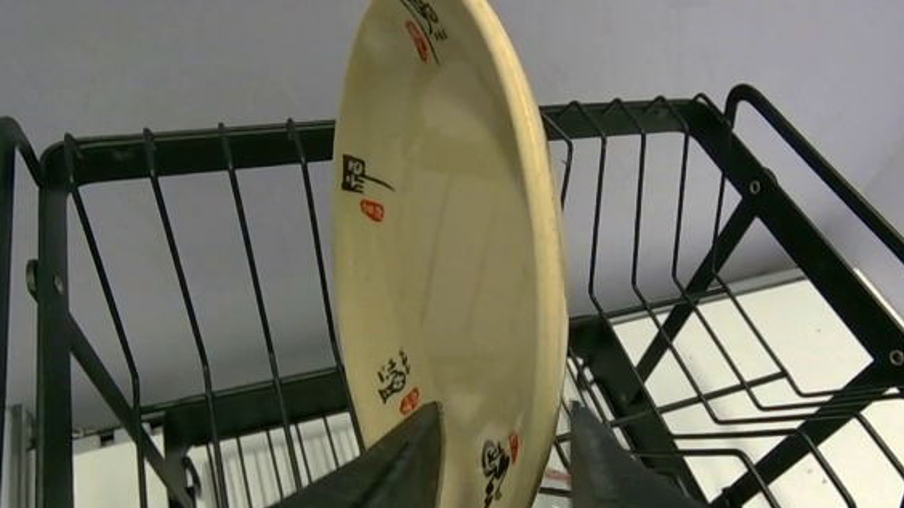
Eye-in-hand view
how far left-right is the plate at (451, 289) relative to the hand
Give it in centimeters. left 1.8
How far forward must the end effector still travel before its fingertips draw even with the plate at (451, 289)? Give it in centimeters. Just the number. 5.3
